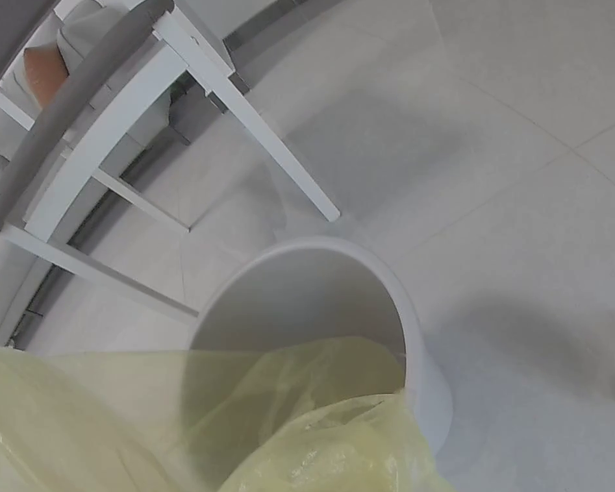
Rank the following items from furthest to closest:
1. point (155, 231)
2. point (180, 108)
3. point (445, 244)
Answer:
point (180, 108), point (155, 231), point (445, 244)

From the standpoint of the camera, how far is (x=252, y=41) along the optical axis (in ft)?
5.713

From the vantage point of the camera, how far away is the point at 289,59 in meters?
1.263

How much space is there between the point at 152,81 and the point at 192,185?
717mm

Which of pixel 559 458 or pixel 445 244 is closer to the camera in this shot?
pixel 559 458

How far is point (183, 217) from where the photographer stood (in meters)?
1.020

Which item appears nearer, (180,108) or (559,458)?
(559,458)

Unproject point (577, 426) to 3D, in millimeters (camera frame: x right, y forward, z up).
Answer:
(293, 255, -185)

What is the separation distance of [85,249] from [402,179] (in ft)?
5.229

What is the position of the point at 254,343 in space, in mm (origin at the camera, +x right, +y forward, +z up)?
(-58, 346, -100)

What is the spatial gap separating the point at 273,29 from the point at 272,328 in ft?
5.854

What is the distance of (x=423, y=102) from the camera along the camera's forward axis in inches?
27.16

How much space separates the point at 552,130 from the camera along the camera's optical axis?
0.480 metres

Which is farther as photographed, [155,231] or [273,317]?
[155,231]

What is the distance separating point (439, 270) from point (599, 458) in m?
0.323

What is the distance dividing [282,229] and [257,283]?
399 mm

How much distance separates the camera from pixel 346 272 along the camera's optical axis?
275mm

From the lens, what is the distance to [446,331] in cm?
40.6

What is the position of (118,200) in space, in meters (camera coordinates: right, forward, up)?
(-0.901, 1.585, 0.244)

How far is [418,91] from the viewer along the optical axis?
724 mm

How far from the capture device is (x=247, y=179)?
906 millimetres

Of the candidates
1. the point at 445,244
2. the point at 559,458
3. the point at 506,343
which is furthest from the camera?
the point at 445,244

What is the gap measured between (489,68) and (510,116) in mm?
185
